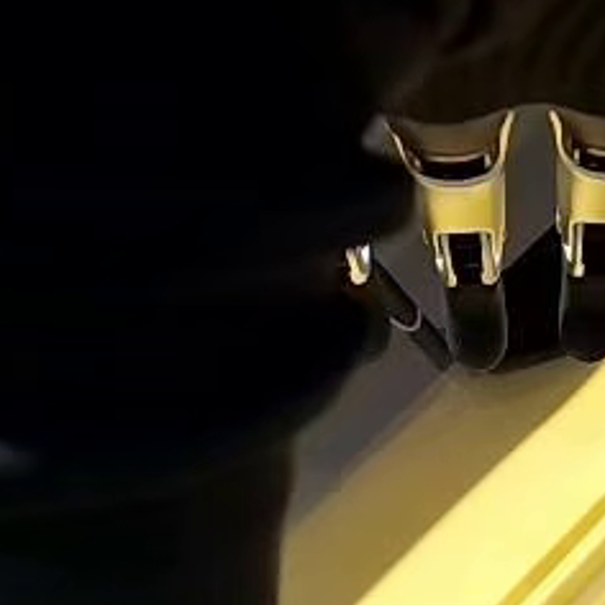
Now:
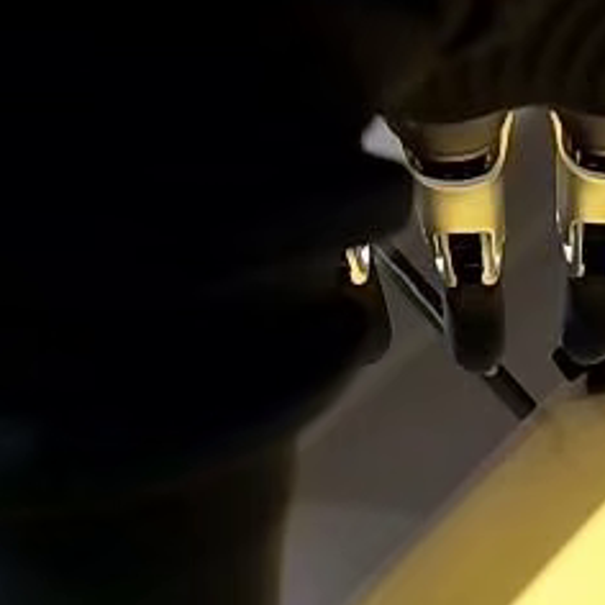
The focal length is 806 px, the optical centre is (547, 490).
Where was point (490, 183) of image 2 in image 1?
on the gripper
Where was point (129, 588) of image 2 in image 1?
on the gripper
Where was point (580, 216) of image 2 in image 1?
on the gripper
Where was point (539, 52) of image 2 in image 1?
on the gripper
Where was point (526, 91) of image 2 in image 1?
on the gripper
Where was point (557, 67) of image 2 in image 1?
on the gripper
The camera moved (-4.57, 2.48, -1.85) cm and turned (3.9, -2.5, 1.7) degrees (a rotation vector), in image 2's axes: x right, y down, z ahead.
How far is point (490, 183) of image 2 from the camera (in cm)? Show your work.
Same point in image 1: it moves with the camera, so can't triangulate
Depth ≈ 14.7 cm
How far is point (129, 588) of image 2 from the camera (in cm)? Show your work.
Same point in image 1: it moves with the camera, so can't triangulate
Depth ≈ 5.8 cm
